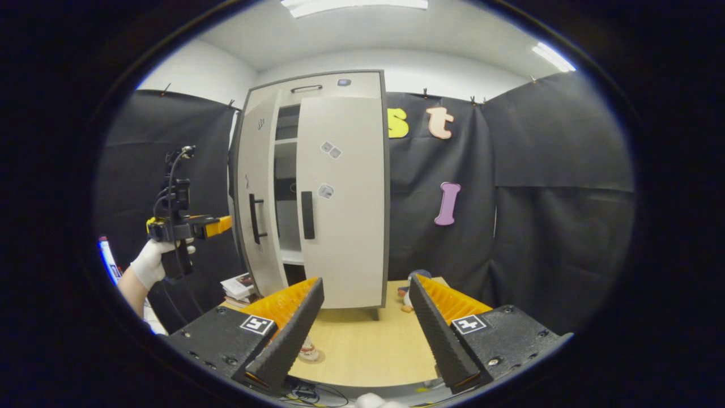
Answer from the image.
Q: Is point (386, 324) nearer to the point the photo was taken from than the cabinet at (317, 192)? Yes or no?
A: no
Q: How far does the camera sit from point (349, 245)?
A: It's about 54.8 cm away.
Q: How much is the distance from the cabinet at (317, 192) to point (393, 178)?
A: My estimate is 68.3 cm.
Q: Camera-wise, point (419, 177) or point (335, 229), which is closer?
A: That's point (335, 229).
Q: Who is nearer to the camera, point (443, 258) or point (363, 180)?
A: It's point (363, 180).
